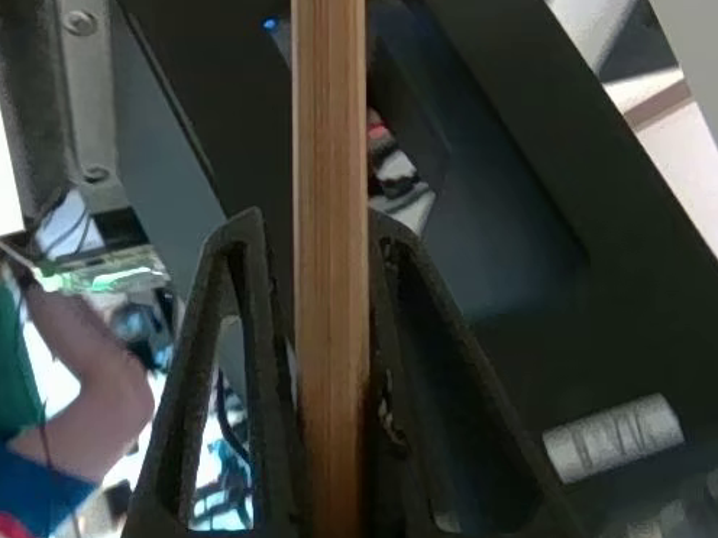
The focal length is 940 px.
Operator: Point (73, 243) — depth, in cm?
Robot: 45cm.
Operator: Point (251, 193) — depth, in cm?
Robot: 28cm.
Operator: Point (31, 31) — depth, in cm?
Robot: 34cm.
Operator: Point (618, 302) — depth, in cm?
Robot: 29cm.
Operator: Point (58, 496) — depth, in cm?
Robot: 136cm.
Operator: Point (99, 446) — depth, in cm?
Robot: 140cm.
